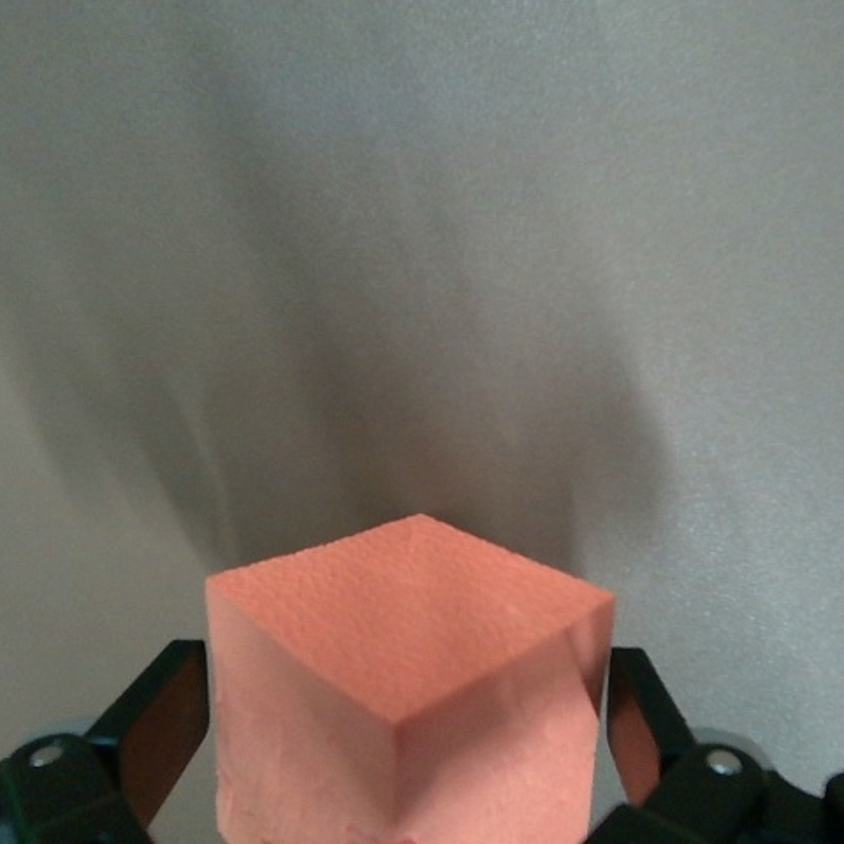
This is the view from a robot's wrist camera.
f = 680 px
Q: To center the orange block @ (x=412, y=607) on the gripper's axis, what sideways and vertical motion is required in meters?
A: Correction is 0.003 metres right and 0.031 metres up.
